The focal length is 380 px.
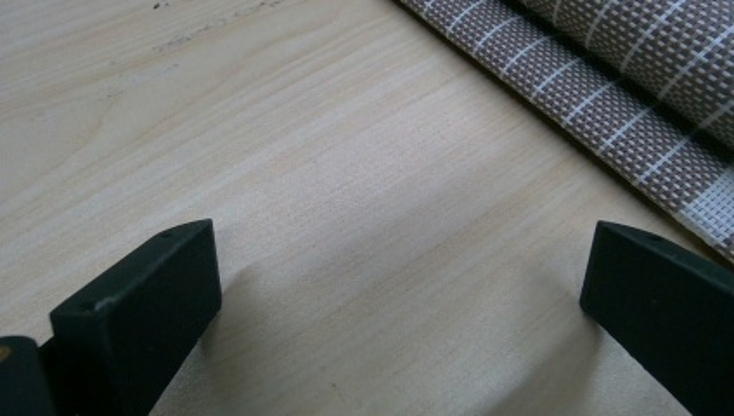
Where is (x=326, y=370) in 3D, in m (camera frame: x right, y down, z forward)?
(-0.010, 0.040, 0.093)

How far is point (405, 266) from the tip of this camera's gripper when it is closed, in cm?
1.3

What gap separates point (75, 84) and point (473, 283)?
15.2 cm

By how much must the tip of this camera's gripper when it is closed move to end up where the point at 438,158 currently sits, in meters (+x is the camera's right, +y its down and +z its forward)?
(0.013, -0.023, 0.006)

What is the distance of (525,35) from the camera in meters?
0.13

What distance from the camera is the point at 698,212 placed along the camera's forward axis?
0.334 feet

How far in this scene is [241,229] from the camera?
0.358 ft

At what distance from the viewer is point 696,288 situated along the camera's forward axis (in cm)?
6.2

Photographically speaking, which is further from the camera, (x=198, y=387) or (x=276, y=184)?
(x=276, y=184)

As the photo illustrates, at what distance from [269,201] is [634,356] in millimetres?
97

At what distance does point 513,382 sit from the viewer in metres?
0.09

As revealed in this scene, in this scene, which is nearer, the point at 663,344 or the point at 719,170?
the point at 663,344

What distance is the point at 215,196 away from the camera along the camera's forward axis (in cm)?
11.4

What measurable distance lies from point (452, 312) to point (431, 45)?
0.323ft

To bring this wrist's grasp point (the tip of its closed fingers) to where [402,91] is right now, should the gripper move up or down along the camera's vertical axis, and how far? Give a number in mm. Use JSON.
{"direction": "up", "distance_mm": 49}

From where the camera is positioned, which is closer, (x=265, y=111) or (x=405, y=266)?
(x=405, y=266)

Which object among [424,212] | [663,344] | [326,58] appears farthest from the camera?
[326,58]

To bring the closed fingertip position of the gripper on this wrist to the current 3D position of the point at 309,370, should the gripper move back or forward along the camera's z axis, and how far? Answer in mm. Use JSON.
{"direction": "back", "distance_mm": 21}

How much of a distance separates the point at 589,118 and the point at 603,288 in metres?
0.06

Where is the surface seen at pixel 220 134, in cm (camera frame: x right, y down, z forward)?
(-4.8, -2.4, 12.4)

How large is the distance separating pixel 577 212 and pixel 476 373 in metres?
0.06

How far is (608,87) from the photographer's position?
0.390ft

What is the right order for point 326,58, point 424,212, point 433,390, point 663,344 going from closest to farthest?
point 663,344 < point 433,390 < point 424,212 < point 326,58

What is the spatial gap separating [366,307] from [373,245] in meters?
0.02

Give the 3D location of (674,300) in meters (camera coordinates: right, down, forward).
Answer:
(0.054, 0.016, 0.065)

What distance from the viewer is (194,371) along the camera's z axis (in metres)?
0.09

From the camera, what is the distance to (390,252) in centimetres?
10.6
